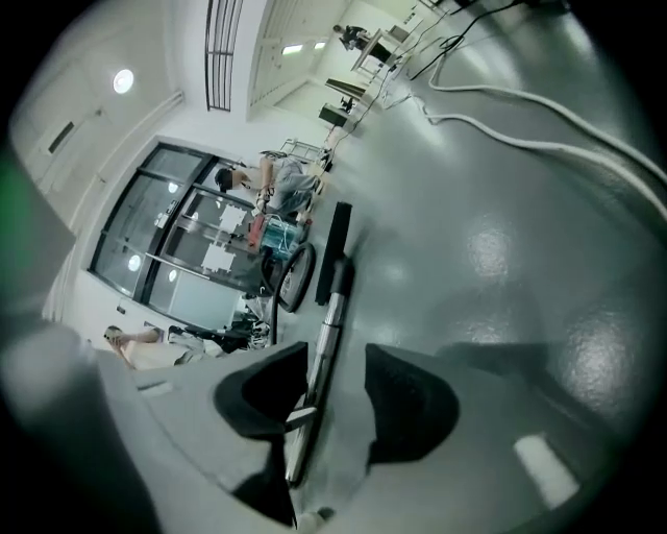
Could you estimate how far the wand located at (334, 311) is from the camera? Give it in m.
From where the picture was taken, the wand located at (334, 311) is about 0.334 m away.
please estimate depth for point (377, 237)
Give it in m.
The camera's distance to point (377, 237) comes out to 0.316 m.
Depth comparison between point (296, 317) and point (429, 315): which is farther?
In terms of distance to the camera, between point (296, 317) and point (429, 315) the larger belongs to point (296, 317).
